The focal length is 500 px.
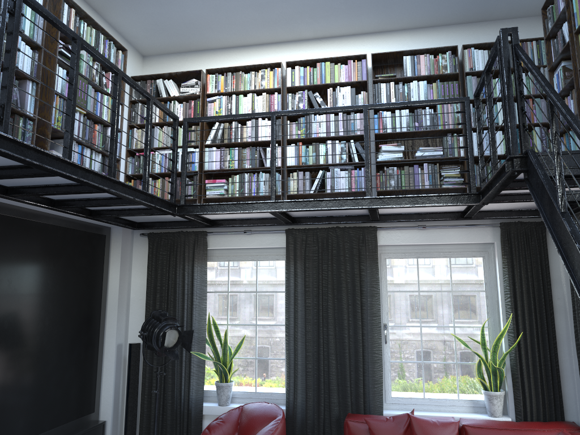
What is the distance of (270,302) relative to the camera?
534 centimetres

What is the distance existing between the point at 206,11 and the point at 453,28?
261 centimetres

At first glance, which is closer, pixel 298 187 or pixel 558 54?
pixel 558 54

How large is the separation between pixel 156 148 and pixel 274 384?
2.80 m

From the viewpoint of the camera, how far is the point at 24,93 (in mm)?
3663

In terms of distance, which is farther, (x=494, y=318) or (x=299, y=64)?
(x=299, y=64)

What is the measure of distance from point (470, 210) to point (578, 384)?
1843mm

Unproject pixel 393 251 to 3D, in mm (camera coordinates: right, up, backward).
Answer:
(1064, -560, -5167)

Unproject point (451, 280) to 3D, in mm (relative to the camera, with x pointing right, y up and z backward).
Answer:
(1607, -825, -5004)

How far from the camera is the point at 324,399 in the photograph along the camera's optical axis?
483 centimetres

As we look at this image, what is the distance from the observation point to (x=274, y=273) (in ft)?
17.7

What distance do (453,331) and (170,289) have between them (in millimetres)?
2933

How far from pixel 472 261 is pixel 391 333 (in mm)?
1083

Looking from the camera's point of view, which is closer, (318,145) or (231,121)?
(318,145)

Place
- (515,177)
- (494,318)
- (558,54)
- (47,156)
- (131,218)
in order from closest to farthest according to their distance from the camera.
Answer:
(47,156) → (515,177) → (558,54) → (494,318) → (131,218)

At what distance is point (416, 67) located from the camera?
5.08 m

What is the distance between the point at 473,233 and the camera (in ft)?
16.2

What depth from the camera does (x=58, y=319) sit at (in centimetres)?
449

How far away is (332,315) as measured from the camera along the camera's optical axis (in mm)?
4935

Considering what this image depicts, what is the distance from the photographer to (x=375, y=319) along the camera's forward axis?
486cm

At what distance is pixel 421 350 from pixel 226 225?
2.35m

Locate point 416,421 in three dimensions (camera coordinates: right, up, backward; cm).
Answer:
(105, -187, -418)

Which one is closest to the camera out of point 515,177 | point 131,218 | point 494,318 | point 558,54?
point 515,177
